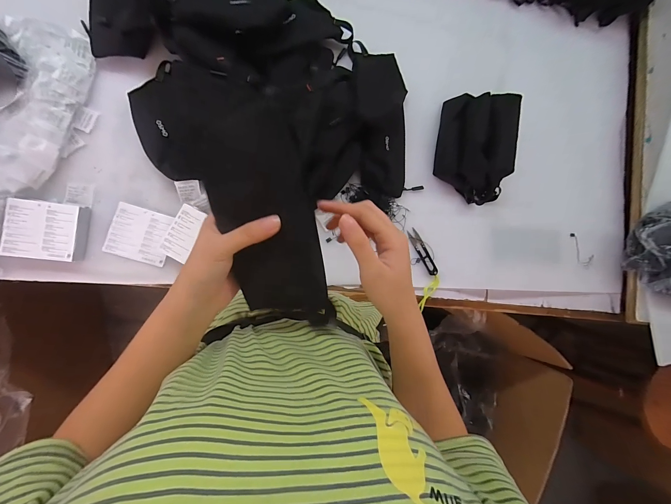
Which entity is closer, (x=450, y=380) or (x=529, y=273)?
(x=529, y=273)

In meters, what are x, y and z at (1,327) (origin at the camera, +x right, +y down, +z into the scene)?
(-0.832, 0.189, 0.723)

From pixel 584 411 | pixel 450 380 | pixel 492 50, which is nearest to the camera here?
pixel 492 50

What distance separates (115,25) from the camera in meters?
0.461

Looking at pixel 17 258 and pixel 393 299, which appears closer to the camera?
pixel 393 299

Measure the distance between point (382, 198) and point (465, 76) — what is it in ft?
1.064

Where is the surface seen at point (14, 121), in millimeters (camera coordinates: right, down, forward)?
(-494, -200, 446)

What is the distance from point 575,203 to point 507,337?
1.858 feet

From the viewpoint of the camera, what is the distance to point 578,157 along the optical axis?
2.102ft

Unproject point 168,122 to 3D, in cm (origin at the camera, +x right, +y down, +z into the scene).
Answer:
(-27.3, -21.1, 47.6)

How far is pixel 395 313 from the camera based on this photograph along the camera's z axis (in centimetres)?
29.2

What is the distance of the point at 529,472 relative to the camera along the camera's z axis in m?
0.874

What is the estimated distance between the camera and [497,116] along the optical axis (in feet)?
1.821

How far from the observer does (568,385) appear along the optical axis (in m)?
0.829

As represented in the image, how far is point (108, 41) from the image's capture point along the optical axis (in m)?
0.485

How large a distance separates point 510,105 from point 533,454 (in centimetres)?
97.7

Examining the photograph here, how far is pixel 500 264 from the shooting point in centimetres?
65.2

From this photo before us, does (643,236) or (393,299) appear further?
(643,236)

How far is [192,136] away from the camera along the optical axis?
47.2 centimetres

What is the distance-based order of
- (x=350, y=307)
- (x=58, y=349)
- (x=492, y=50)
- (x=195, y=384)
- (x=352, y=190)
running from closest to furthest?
1. (x=195, y=384)
2. (x=350, y=307)
3. (x=352, y=190)
4. (x=492, y=50)
5. (x=58, y=349)

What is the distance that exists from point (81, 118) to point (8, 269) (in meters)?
0.272

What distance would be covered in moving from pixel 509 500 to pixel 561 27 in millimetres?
901

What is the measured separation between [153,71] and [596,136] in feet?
2.998
